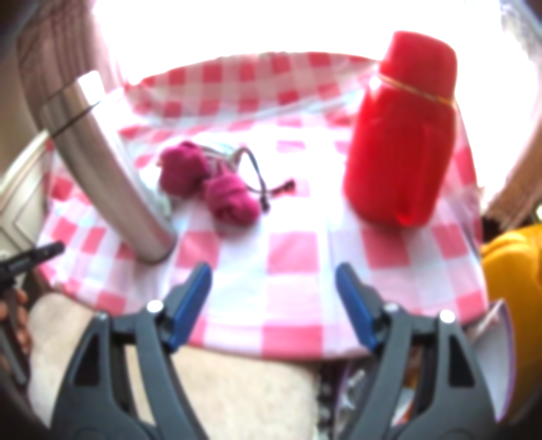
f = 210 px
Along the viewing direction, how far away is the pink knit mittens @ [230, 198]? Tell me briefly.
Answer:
About 22.9 centimetres.
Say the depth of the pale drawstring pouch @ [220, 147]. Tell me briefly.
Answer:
Roughly 30.4 centimetres from the viewpoint.
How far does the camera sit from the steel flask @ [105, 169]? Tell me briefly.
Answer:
That's 13.3 centimetres.
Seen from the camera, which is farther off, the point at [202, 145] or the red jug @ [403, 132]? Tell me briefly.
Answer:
The point at [202, 145], I'd say.
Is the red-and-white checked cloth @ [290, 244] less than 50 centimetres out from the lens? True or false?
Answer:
True
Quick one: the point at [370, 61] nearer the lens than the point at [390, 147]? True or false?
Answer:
False
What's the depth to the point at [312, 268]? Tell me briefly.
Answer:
Roughly 21.4 centimetres from the viewpoint.
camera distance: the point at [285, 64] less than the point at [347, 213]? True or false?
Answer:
False
